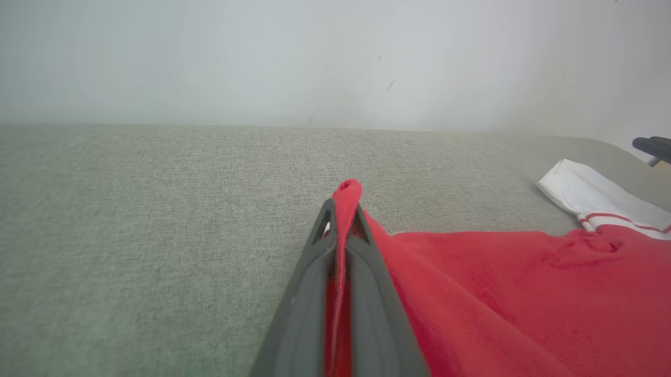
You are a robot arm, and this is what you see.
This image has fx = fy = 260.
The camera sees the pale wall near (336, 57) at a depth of 35.0 cm.
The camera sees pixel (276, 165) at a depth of 19.3 cm.
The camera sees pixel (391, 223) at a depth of 17.1 cm.
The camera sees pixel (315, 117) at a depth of 40.3 cm.
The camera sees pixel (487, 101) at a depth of 47.5 cm.
